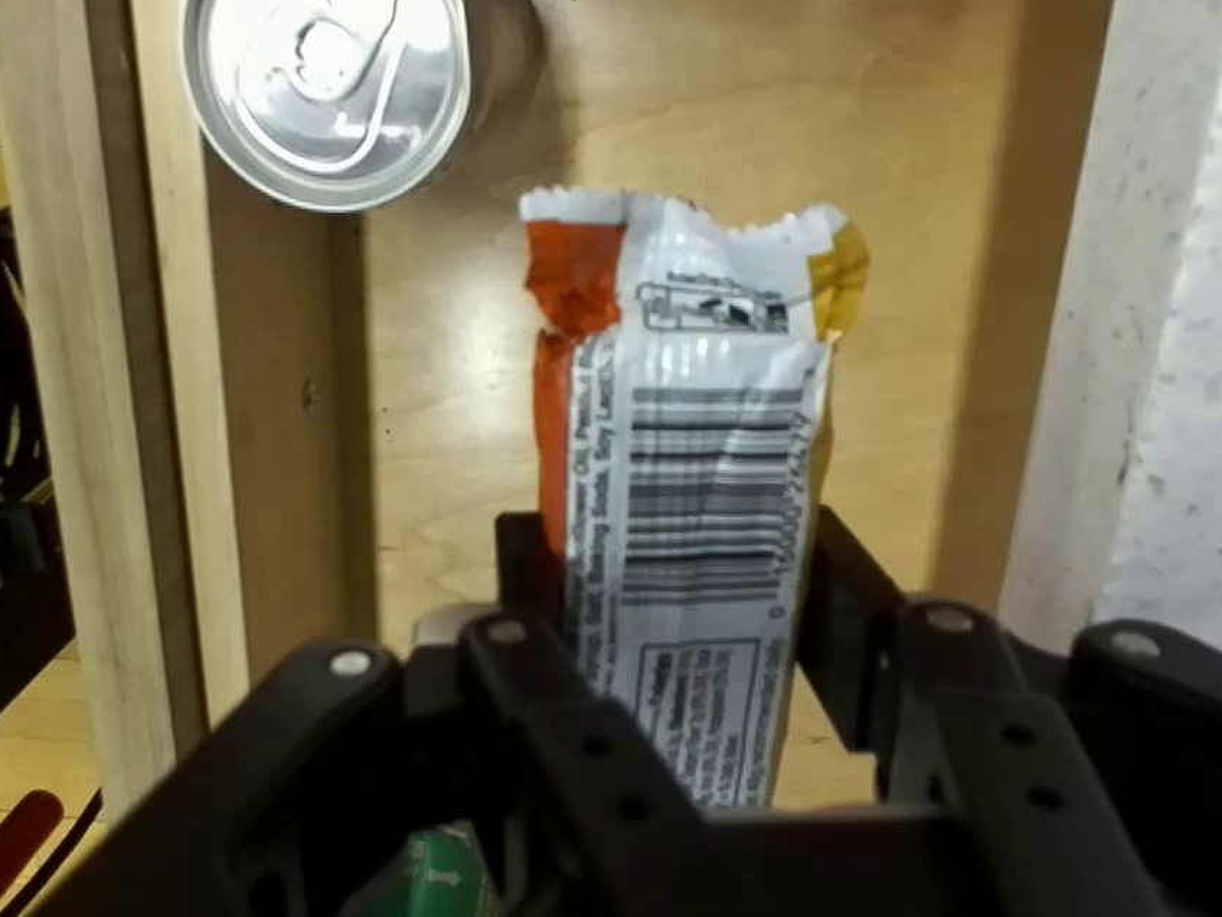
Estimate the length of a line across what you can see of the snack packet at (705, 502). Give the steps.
Real span ≈ 3.8 cm
Edges: (539, 491), (816, 510)
Apparent span = √((816 - 539)² + (510 - 491)²) = 278 px
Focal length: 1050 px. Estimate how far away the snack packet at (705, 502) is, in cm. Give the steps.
Depth = focal length · real span / apparent span = 1050 · 3.8 / 278 = 14.4 cm
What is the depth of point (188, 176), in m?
0.211
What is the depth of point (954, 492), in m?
0.306
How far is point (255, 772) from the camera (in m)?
0.100
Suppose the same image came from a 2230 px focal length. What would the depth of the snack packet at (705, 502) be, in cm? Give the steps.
Depth = focal length · real span / apparent span = 2230 · 3.8 / 278 = 30.5 cm
